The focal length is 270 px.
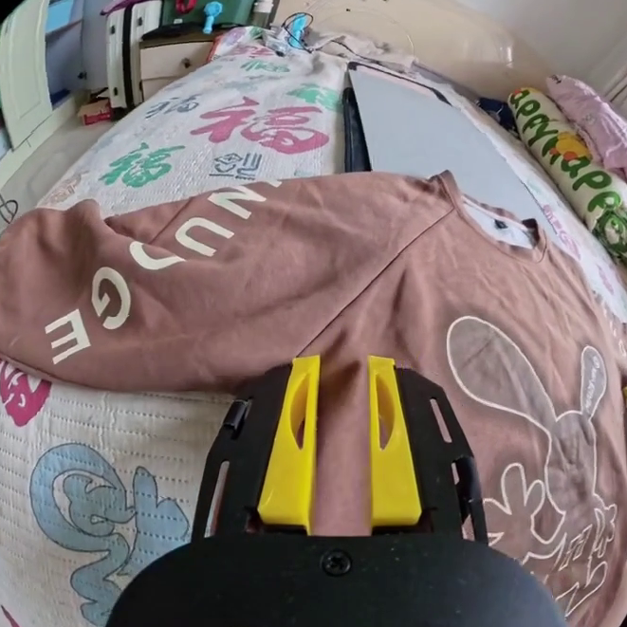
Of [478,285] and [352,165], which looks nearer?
[478,285]

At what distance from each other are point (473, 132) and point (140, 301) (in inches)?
41.34

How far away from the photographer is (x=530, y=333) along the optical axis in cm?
27.1

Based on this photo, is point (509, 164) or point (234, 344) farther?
point (509, 164)

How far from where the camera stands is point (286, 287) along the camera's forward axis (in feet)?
0.746

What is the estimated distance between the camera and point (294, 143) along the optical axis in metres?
0.396

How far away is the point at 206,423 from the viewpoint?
0.182 m

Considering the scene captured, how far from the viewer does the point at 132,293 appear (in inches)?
7.68

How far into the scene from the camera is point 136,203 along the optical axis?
0.911 ft

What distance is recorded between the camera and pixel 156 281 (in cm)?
19.9

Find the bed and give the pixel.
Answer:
(170, 127)

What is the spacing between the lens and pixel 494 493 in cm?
16.9

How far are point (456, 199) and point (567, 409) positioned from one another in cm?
34.2

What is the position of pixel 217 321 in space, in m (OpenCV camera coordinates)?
(-0.073, 0.004, 0.197)

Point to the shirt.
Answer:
[416,288]

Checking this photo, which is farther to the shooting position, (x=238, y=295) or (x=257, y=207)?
(x=257, y=207)

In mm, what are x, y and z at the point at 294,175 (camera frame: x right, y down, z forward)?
(-29, -188, 344)

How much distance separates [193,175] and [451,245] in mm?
346

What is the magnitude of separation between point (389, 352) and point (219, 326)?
0.458 ft
